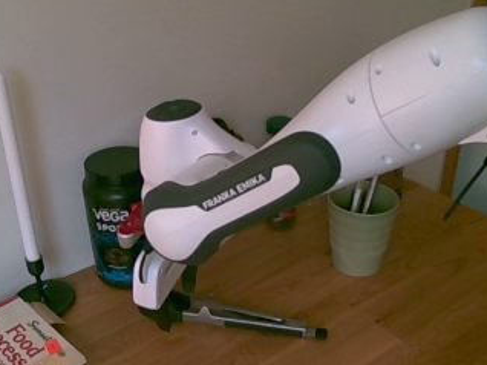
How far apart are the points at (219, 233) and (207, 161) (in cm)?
11.1
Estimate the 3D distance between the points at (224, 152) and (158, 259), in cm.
17.1
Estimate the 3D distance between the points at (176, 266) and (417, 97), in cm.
44.8
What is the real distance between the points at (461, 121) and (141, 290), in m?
0.464
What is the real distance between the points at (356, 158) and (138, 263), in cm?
35.0
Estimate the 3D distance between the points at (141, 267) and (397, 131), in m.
0.382
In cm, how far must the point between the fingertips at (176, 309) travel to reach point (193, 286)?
4.5
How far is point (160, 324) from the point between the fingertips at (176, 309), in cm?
5.1
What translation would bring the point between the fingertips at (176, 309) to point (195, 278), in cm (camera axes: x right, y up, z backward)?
2.8, 4.6, -1.1
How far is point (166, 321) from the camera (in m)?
0.894
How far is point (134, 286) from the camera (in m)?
0.802
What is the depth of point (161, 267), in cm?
79.1
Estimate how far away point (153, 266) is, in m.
0.782
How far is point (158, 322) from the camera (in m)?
0.906
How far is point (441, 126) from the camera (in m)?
0.502
